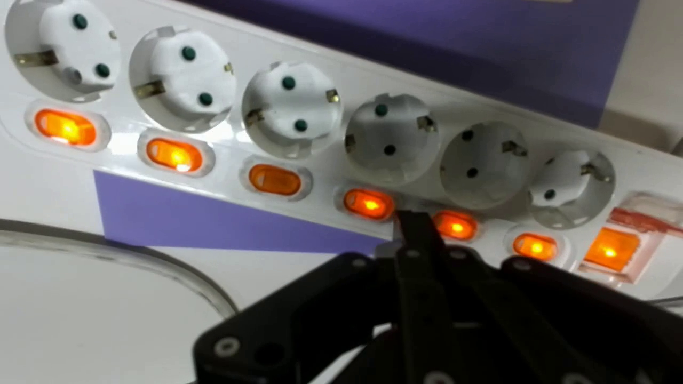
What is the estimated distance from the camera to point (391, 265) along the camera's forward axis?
0.129 m

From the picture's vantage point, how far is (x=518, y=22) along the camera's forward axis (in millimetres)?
183

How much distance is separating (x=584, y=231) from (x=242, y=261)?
17.7 cm

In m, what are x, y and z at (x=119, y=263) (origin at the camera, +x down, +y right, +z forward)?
(0.038, -0.122, 0.214)

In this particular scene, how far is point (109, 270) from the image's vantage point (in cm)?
21.6

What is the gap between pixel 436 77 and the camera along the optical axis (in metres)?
0.190

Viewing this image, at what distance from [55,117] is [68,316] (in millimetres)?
136

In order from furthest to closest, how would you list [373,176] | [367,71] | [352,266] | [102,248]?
[102,248] → [373,176] → [367,71] → [352,266]

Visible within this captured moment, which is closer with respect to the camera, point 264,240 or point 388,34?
point 388,34

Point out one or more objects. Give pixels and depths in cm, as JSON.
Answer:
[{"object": "white power strip", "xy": [133, 26], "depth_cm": 14.0}]

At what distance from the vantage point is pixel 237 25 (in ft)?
0.461

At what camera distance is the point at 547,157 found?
167mm

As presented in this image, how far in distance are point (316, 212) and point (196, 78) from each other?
0.076 metres

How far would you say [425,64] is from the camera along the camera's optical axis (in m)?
0.187

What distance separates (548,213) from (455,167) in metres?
0.052

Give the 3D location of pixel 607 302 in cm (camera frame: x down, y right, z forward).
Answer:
(2.8, 6.9, 10.3)

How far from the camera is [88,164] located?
0.532 feet

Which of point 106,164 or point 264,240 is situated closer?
point 106,164
